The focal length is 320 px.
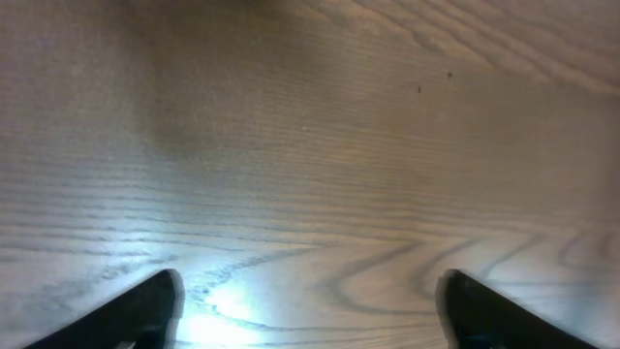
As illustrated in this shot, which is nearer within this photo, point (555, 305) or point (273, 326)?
point (273, 326)

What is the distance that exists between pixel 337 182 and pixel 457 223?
150mm

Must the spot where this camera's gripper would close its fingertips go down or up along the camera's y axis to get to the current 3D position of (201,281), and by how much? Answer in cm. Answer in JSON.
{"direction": "down", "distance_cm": 4.6}

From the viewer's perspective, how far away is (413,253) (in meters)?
0.309

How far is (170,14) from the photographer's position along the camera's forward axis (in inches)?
7.94

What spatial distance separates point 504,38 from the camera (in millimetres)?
315

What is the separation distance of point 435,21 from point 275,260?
0.251 m

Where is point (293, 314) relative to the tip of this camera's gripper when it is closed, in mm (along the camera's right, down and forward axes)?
(-16, 85, 172)

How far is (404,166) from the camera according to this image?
0.289 m

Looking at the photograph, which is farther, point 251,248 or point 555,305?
point 555,305

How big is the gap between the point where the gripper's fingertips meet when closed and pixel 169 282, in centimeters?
4.1

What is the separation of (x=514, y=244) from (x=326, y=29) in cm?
32.4

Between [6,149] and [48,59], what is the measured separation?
0.189ft

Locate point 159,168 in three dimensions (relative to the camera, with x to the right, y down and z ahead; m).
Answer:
(-0.104, -0.005, 0.212)

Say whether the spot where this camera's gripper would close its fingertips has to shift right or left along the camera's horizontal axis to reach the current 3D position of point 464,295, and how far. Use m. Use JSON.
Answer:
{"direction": "right", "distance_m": 0.042}

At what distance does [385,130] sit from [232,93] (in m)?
0.133

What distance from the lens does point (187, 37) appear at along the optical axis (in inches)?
8.16

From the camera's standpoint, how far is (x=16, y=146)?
182 mm

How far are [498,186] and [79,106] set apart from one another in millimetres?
381

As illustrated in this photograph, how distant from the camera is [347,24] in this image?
0.249 m

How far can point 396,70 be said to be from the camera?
0.272 m

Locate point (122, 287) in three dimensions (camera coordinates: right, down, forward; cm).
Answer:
(-13.0, 7.7, 21.4)

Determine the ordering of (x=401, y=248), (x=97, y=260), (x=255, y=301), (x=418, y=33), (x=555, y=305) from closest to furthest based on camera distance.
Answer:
(x=97, y=260) → (x=255, y=301) → (x=418, y=33) → (x=401, y=248) → (x=555, y=305)

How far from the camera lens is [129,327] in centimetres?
7.2

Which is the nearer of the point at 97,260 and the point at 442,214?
the point at 97,260

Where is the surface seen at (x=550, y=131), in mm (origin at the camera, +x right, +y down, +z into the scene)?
(278, -51, 363)

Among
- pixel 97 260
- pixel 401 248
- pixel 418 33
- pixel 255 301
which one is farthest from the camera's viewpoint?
pixel 401 248
